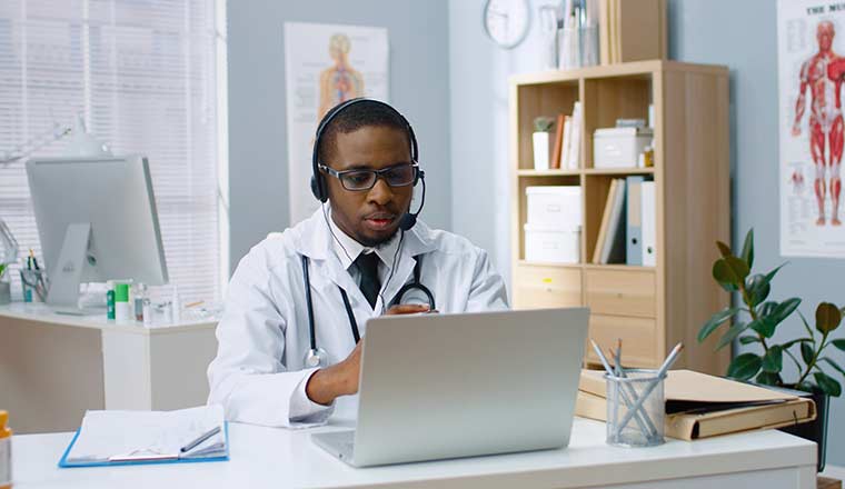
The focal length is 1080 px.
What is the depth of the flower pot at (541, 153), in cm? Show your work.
Edges: (540, 131), (542, 170)
Actual span parallel to the image plane ≈ 15.9 cm
Span in the image = √((542 − 540)² + (170 − 131)²) = 39 px
Depth = focal length × actual span / span in the image = 1080 × 15.9 / 39 = 440.3 cm
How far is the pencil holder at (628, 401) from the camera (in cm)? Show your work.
Edges: (633, 368), (633, 446)
Actual span parallel to the image plane ≈ 11.6 cm
Span in the image = 446 − 368 = 78 px
Depth = focal length × actual span / span in the image = 1080 × 11.6 / 78 = 160.6 cm
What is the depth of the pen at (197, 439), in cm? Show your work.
Edges: (180, 452), (221, 427)
Actual span parallel to the image plane ≈ 7.1 cm
Span in the image = √((221 − 180)² + (452 − 427)²) = 48 px
Depth = focal length × actual span / span in the image = 1080 × 7.1 / 48 = 159.8 cm
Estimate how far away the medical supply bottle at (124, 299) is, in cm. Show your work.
Edges: (121, 282), (124, 321)
Actual span parallel to the image plane ≈ 12.3 cm
Span in the image = √((124 − 121)² + (321 − 282)²) = 39 px
Depth = focal length × actual span / span in the image = 1080 × 12.3 / 39 = 340.6 cm
